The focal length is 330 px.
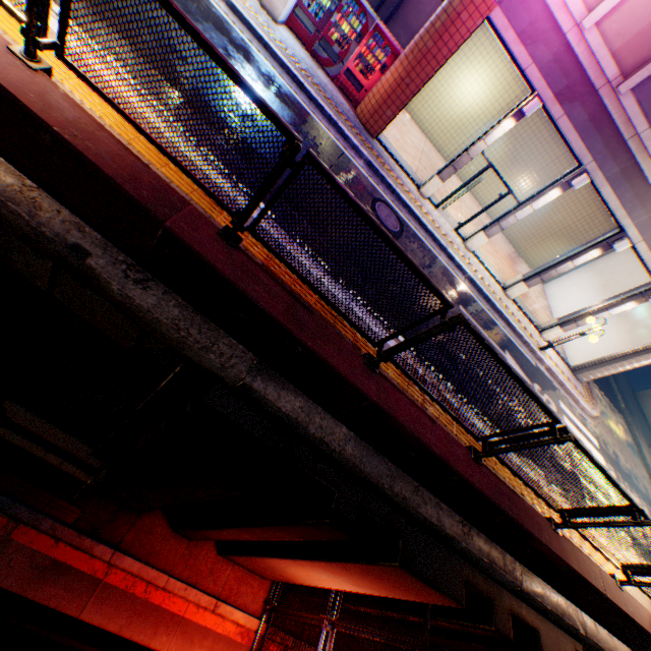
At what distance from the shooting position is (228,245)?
11.6 ft

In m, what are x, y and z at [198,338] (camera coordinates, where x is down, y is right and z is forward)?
(0.14, -1.44, 3.69)

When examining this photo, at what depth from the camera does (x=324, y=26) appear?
10.4 m

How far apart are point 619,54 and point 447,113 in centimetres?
887

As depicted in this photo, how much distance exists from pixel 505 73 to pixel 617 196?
864cm

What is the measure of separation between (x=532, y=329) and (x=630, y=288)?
254 inches

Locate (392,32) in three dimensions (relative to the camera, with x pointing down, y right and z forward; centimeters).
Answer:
(-1196, 272, 1327)

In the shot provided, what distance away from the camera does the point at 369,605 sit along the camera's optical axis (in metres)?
7.02

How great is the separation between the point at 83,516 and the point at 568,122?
16388 mm

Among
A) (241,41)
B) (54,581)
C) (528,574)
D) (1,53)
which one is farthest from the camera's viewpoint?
(241,41)

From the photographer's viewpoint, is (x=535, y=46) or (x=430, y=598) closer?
(x=430, y=598)

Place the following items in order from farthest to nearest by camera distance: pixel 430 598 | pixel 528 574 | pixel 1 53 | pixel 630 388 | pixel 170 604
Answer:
pixel 630 388 > pixel 170 604 > pixel 528 574 > pixel 430 598 > pixel 1 53

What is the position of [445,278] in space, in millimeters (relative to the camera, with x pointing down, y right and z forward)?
(-1571, 3970, 10812)

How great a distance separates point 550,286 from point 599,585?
18573mm

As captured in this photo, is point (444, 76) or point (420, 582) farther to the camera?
point (444, 76)

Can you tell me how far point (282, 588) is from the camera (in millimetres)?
8805

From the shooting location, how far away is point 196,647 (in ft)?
24.1

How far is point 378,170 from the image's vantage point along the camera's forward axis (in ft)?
34.7

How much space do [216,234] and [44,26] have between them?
88.0 inches

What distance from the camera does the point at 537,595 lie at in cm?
573

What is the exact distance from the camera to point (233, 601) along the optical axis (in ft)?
26.8

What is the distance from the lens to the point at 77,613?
6.42 metres

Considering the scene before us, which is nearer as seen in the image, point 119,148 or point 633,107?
point 119,148
